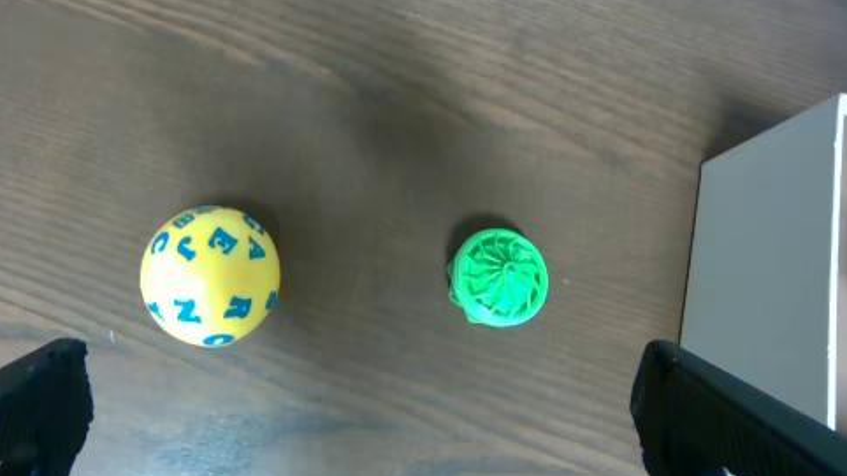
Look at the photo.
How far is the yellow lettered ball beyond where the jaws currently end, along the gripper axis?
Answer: 13.7 cm
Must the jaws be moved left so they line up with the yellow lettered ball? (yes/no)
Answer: Yes
